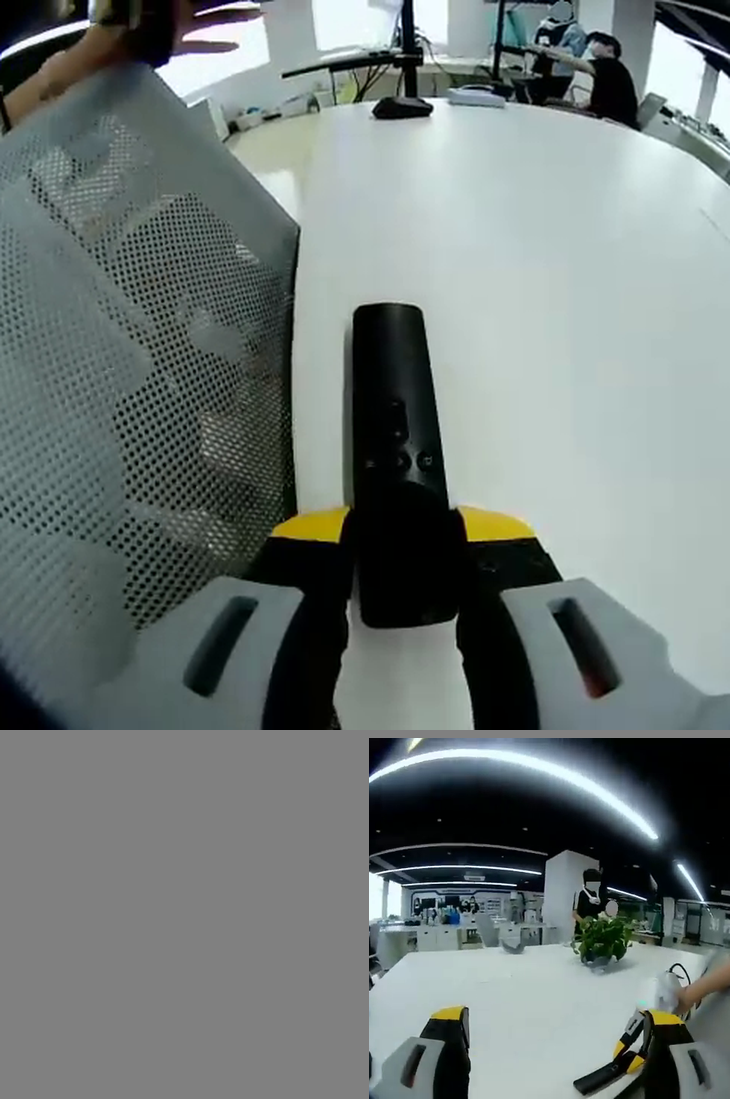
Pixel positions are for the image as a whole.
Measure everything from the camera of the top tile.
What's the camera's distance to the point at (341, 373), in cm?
17.1 centimetres.
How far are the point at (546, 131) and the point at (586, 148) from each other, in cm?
7.7 centimetres
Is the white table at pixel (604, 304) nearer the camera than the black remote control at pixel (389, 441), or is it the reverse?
The black remote control is closer.
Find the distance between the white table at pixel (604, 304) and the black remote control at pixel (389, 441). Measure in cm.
I get 17.1 centimetres.
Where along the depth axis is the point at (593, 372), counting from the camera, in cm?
About 14.6 centimetres.
